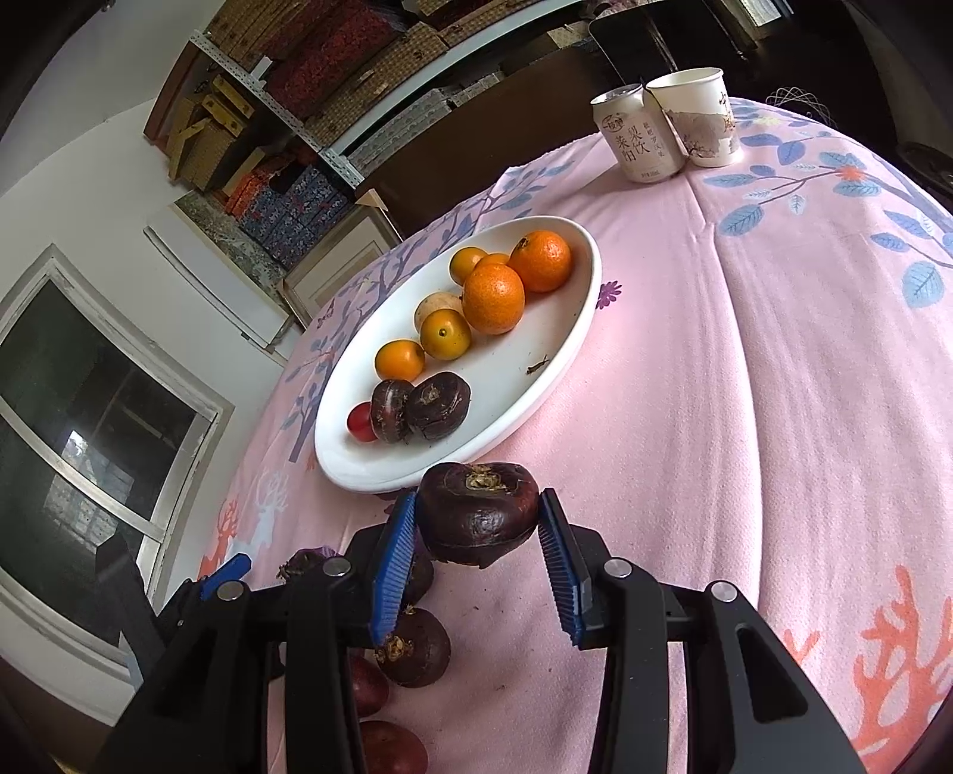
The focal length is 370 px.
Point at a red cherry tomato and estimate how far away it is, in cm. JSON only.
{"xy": [361, 424], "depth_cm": 25.2}
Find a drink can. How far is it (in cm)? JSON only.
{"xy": [638, 137], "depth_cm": 22.8}
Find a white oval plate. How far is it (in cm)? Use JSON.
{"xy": [536, 334], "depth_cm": 22.8}
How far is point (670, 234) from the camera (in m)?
0.21
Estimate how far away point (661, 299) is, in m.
0.19
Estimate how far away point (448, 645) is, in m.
0.14
